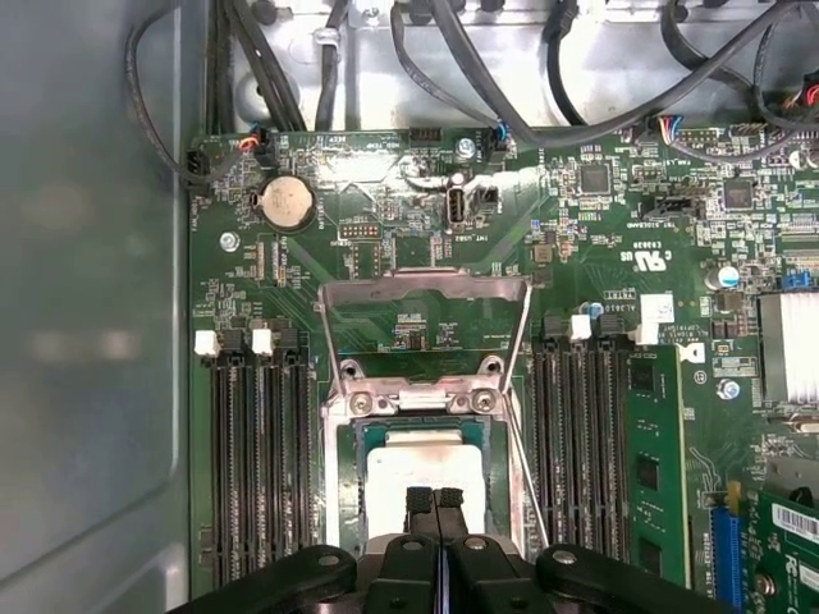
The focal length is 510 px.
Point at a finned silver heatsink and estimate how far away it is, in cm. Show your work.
Pixel: (788, 314)
Edges: (788, 292), (788, 402)
Span in pixels = 402 - 292 = 110 px
Physical span: about 4.1 cm
Distance from the camera = focal length * physical span / span in pixels = 510 * 4.1 / 110 = 19.0 cm
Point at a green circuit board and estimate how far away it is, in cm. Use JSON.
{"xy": [618, 223], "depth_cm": 20.2}
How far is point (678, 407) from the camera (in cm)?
16.5
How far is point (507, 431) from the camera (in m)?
0.20
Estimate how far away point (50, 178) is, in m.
0.12
